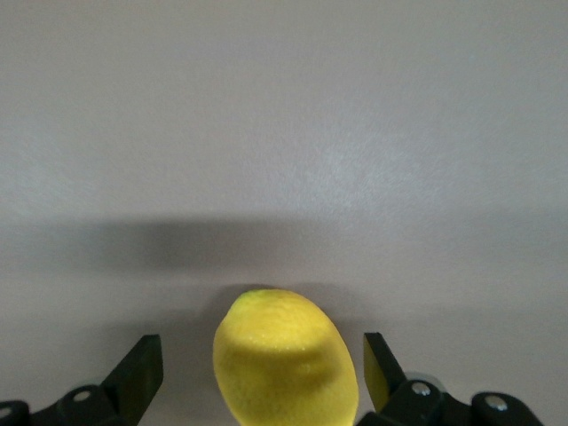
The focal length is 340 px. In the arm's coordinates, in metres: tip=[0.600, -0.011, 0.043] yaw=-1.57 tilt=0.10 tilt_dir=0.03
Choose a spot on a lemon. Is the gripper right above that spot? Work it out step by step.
Lemon: at (282, 364)
Going straight down, the gripper lands at: (263, 339)
Gap right in the image ≈ 0.009 m
Gap up in the image ≈ -0.008 m
Image right, in the arm's axes = (cos(yaw), sin(yaw)) = (cos(-1.57), sin(-1.57)) = (0.001, -1.000)
Image up, in the arm's axes = (-sin(yaw), cos(yaw)) = (1.000, 0.001)
Move = gap right × image right + gap up × image up = 0.009 × (0.001, -1.000) + (-0.008) × (1.000, 0.001) = (-0.008, -0.009) m
Target = tip + move = (0.600, -0.011) + (-0.008, -0.009) = (0.592, -0.020) m
Distance to move = √((-0.008)² + (-0.009)²) = 0.012 m
Lined up (within 0.02 m)? 0.012 < 0.02, so yes
